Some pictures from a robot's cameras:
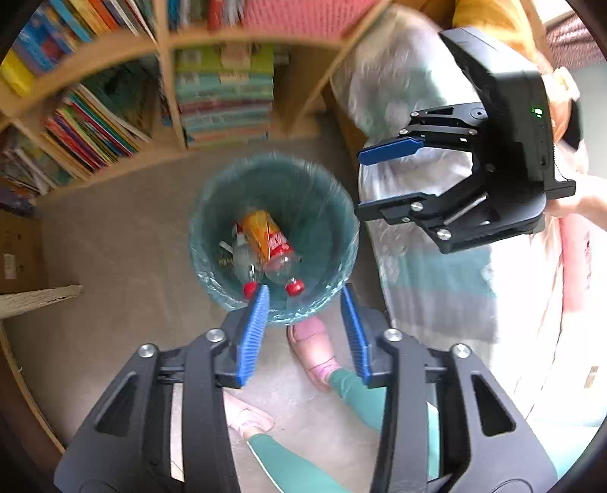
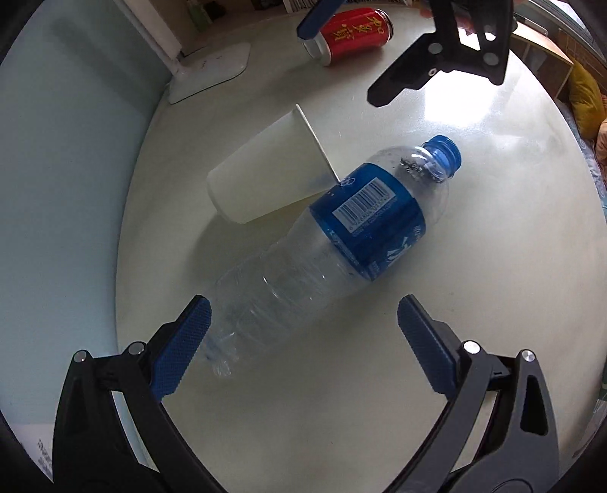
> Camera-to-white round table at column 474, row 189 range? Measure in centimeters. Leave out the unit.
15.4
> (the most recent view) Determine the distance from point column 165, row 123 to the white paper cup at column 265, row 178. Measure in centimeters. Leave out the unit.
25.5
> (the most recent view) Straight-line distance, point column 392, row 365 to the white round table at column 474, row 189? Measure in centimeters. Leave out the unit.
15.4
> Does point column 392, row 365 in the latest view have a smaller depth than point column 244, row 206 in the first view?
Yes.
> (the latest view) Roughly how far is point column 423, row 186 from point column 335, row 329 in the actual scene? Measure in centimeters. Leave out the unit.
11.1
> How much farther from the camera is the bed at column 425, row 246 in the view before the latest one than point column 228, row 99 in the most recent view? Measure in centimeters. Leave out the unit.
13.3
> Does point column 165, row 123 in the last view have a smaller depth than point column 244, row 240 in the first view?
Yes.
